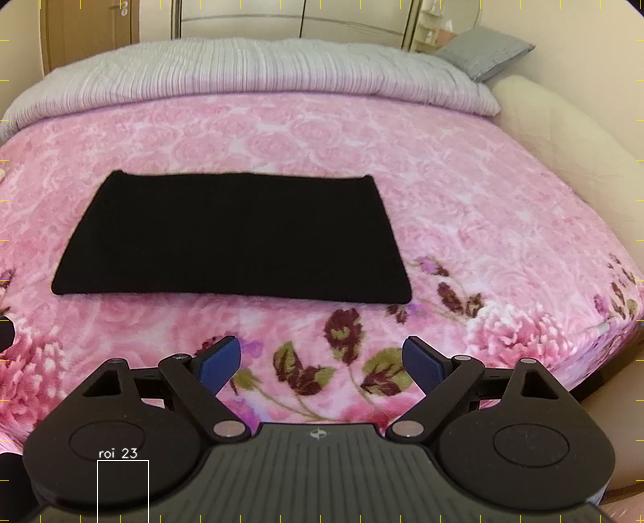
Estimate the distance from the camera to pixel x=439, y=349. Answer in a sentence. Pixel x=439, y=349 sits about 11.5 inches away.
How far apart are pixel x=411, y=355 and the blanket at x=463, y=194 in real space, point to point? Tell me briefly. Somewhere around 20.6 inches.
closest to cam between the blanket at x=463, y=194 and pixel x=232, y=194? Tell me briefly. Pixel x=232, y=194, it seems.
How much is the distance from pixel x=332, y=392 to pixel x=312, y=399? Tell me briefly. Close to 0.8 inches.
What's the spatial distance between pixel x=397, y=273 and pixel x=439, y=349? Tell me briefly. Estimated: 3.8 inches.
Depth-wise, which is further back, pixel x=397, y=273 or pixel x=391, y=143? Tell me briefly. Farther: pixel x=391, y=143
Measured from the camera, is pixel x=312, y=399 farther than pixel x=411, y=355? Yes
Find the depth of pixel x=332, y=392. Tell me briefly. Looks like 10.1 inches.
